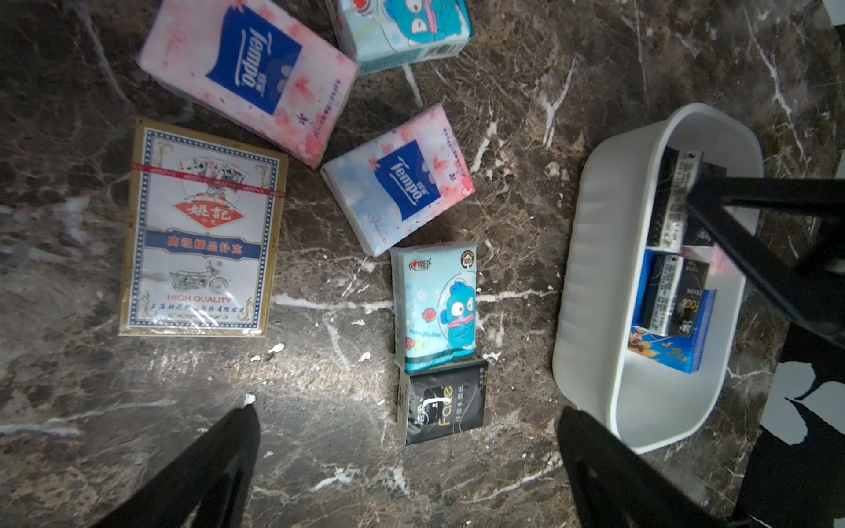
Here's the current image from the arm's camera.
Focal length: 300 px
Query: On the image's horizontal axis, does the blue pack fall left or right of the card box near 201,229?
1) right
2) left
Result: 1) right
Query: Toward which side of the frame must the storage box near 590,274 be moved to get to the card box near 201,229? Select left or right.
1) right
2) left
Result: 2) left
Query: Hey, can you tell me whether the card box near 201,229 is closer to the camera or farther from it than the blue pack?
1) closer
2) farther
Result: 1) closer
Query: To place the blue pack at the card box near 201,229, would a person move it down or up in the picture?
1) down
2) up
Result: 2) up
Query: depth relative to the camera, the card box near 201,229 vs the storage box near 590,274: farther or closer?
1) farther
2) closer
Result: 2) closer
